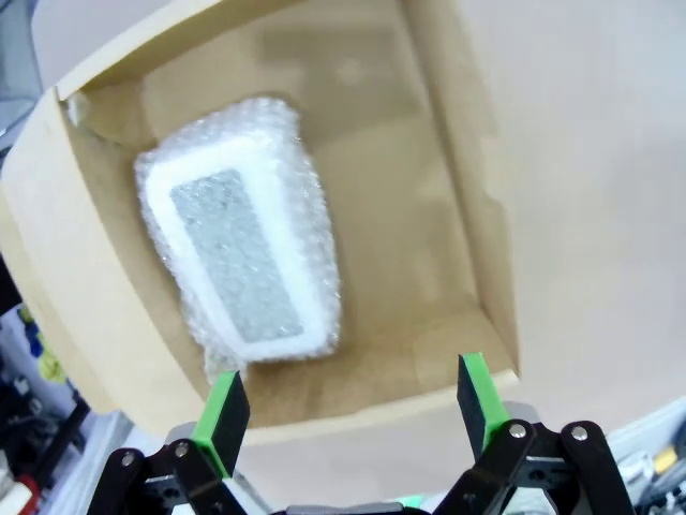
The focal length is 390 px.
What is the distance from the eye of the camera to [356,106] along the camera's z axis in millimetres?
227

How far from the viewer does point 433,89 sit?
214 millimetres

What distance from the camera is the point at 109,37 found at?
209mm

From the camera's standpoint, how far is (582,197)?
242mm

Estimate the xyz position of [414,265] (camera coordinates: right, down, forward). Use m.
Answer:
(0.047, 0.002, 0.267)

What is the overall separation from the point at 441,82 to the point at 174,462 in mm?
208

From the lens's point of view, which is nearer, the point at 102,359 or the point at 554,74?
the point at 554,74

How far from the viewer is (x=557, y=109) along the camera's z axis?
0.219m

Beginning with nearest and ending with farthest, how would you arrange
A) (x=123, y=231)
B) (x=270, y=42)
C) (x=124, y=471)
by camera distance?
1. (x=124, y=471)
2. (x=123, y=231)
3. (x=270, y=42)

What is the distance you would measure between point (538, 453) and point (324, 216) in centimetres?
16.9

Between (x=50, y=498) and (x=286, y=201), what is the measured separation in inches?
68.49

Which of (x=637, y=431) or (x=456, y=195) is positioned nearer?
(x=456, y=195)

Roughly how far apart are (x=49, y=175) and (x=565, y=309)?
37.3 centimetres

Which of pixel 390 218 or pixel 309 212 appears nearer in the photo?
pixel 309 212

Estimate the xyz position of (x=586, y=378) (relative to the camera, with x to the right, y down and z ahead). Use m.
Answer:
(0.226, 0.108, 0.308)

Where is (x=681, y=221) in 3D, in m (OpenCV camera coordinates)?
(0.284, -0.035, 0.242)

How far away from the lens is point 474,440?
0.110 meters

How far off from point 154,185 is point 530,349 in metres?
0.296

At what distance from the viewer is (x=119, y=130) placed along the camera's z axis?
0.198 metres

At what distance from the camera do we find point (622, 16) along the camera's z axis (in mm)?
184

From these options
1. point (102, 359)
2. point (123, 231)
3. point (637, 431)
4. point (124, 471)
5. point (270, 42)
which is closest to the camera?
point (124, 471)

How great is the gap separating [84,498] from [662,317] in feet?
5.625

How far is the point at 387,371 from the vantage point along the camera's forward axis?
23.7cm
